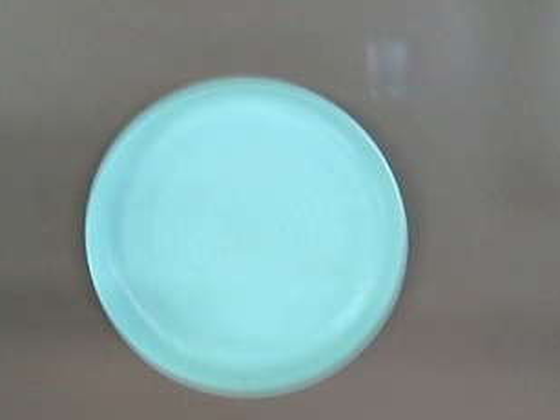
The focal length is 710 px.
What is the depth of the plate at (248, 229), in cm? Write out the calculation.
Real span: about 18.8 cm
Edge pixels: (86, 236), (405, 236)
Span in the image = 405 - 86 = 319 px
Distance from the camera = focal length * real span / span in the image = 710 * 18.8 / 319 = 41.8 cm
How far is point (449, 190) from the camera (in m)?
0.418
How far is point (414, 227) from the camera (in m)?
0.424
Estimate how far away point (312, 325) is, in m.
0.438
